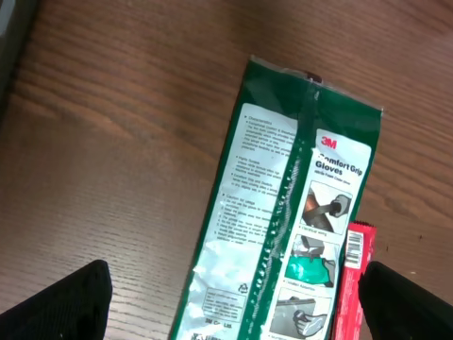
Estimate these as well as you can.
Advance the TCP 30 cm along its approach direction: would it remain short of the red snack packet?
1: No 2: Yes
1
gripper to the red snack packet: go left or go right?
1: left 2: right
2
